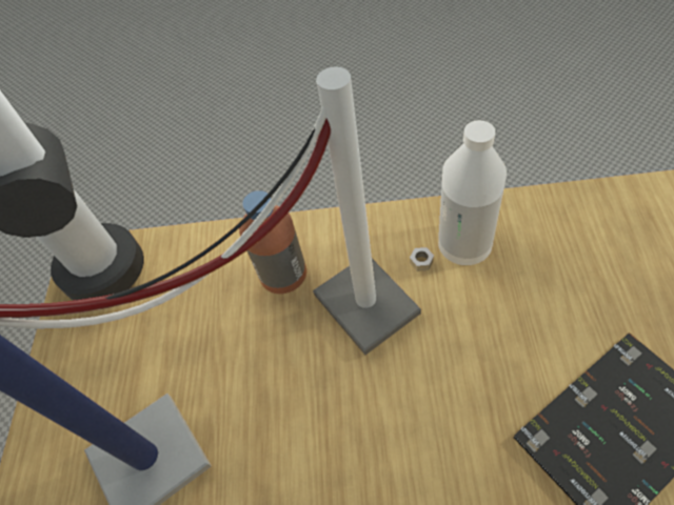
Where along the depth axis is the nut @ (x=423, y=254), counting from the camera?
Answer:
70.2 cm
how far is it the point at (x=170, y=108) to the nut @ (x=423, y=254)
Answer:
176.9 cm
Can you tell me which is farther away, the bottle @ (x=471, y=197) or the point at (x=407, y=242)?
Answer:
the point at (x=407, y=242)
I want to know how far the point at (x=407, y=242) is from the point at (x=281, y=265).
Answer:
17.2 cm
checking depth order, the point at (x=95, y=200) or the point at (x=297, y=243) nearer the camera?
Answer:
the point at (x=297, y=243)
